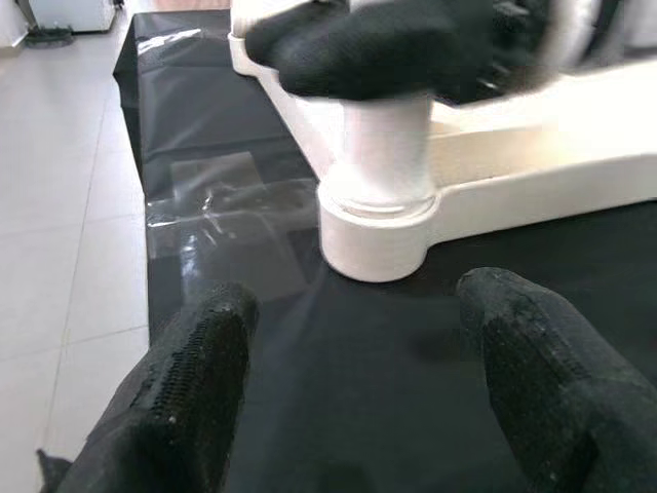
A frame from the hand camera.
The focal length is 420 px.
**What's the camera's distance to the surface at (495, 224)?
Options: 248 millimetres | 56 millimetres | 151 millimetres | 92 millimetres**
248 millimetres

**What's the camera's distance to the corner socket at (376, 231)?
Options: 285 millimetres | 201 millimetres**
201 millimetres

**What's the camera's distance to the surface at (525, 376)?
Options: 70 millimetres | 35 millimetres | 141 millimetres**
70 millimetres

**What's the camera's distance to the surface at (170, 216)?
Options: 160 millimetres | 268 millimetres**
268 millimetres

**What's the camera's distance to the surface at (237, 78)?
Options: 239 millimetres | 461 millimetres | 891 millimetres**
461 millimetres

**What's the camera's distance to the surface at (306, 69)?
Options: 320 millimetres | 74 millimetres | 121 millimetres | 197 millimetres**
121 millimetres

